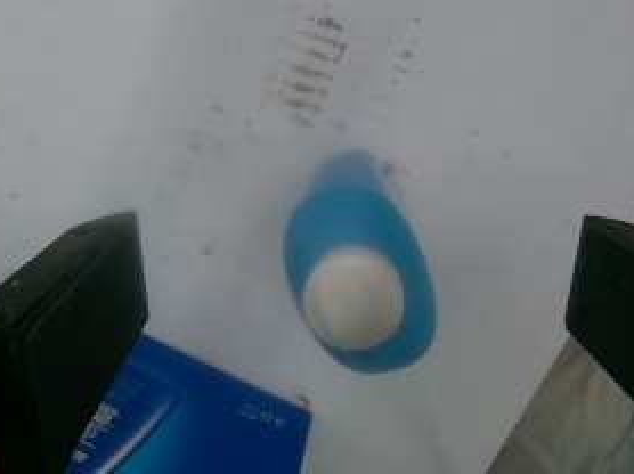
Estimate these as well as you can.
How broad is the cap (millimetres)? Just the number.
31
